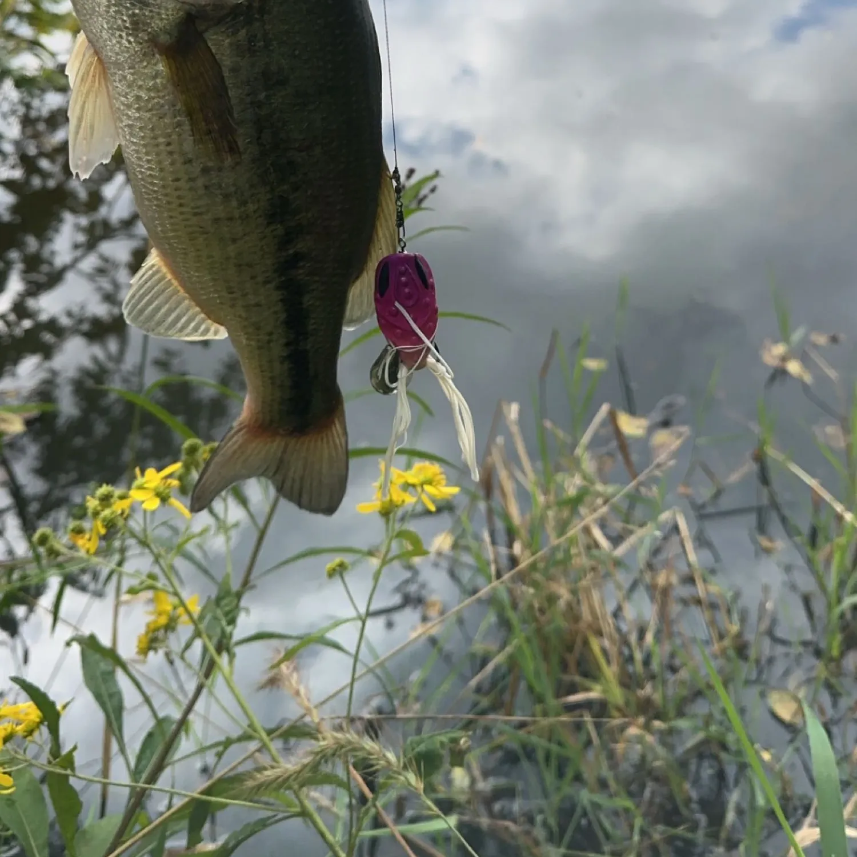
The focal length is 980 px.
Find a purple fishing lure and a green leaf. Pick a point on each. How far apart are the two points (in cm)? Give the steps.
Purple fishing lure: at (411, 298), depth ~ 41.6 cm
Green leaf: at (104, 690), depth ~ 54.2 cm
Difference across the image ~ 26.4 cm
Depth difference = 54.2 - 41.6 = 12.6 cm
Total distance = sqrt(difference across the image**2 + depth difference**2) = sqrt(26.4**2 + 12.6**2) = 29.3 cm
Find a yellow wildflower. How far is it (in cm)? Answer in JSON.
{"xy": [164, 620], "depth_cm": 56.0}
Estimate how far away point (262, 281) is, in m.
0.46
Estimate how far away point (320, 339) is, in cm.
49.0
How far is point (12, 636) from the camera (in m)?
0.78
